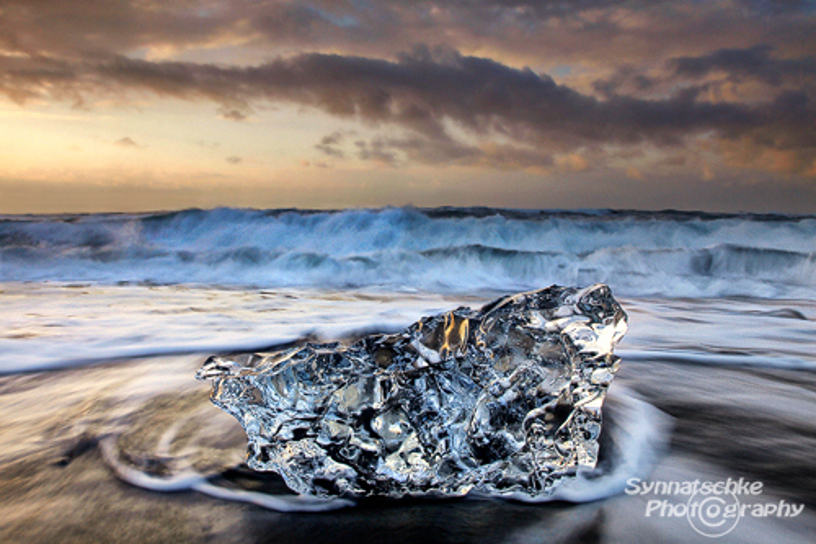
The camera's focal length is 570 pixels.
How far off is the ice chunk on beach from whoever took this picture?
A. 0.957 metres
B. 0.588 metres
-> A.
